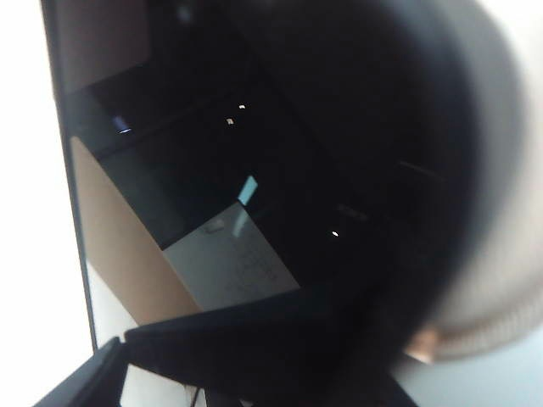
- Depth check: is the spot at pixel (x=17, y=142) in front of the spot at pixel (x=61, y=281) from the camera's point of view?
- no
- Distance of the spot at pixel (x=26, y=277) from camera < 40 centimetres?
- yes
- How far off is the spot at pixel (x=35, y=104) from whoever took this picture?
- 22.9 centimetres
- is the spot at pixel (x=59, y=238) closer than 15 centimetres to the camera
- no
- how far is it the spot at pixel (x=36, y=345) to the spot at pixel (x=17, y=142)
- 12.5 centimetres
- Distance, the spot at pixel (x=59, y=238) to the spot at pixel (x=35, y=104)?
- 8.4 centimetres
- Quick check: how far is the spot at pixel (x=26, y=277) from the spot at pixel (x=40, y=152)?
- 7.6 centimetres
